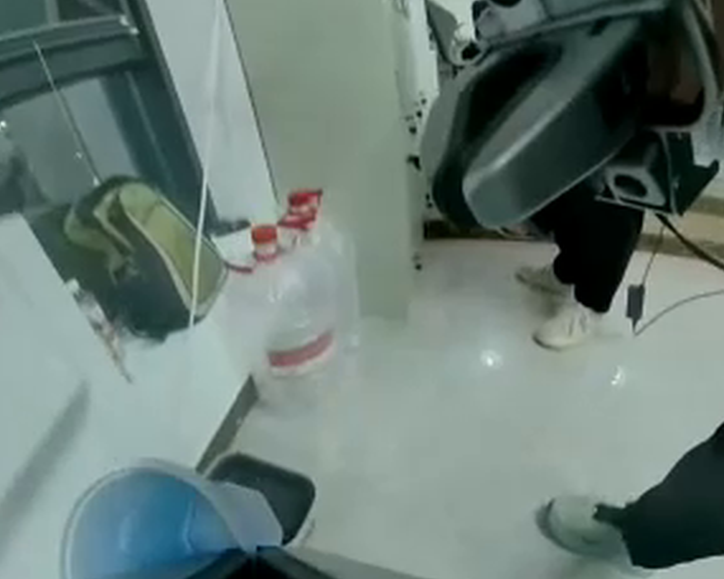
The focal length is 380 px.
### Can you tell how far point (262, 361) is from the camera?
0.962 m

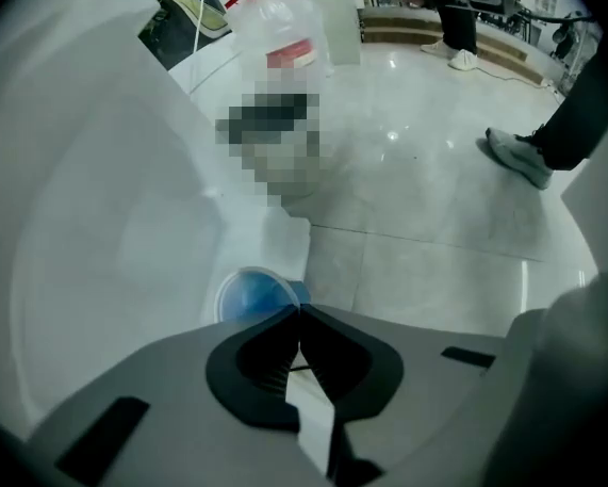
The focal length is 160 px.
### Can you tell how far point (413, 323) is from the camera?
0.308 m

